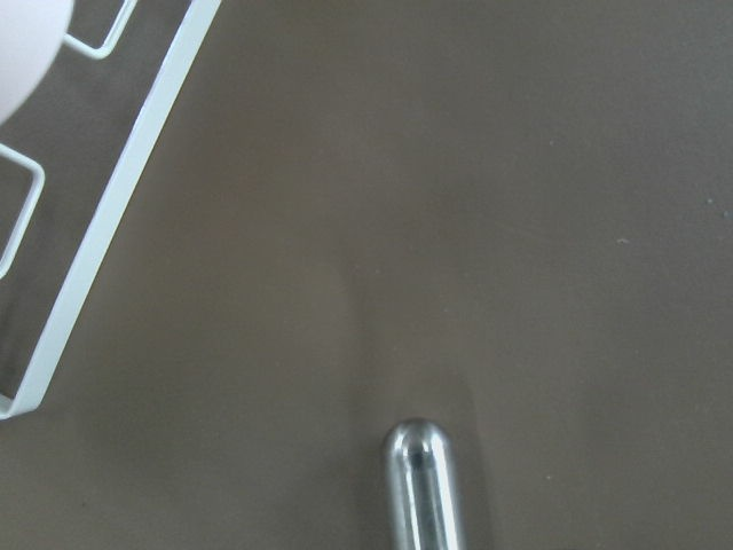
<question>How far into the scene is the spot at [668, 215], counting from the camera in centimeters?</question>
<answer>Approximately 18.3 centimetres.</answer>
<question>How far off is the spot at [657, 386] from whoever took this picture in centimeters?</question>
<answer>Approximately 18.1 centimetres.</answer>
<question>What's the distance from my viewpoint to the spot at [226, 241] in centimeters?</question>
<answer>Approximately 19.5 centimetres.</answer>
<question>The spot at [536, 38] from the spot at [219, 389], distance in centimeters?</question>
<answer>Approximately 16.9 centimetres.</answer>
<question>How far is the spot at [219, 389] from me, looking through this camera in centimeters?</question>
<answer>Approximately 19.3 centimetres.</answer>
<question>The spot at [536, 38] is how far from the camera in centimeters?</question>
<answer>Approximately 18.9 centimetres.</answer>
<question>Compute the depth of the spot at [710, 181] in camera coordinates. In centimeters, please.</question>
<answer>Approximately 18.2 centimetres.</answer>
<question>How far from the camera would you say the spot at [206, 285] is in centimeters?</question>
<answer>Approximately 19.5 centimetres.</answer>
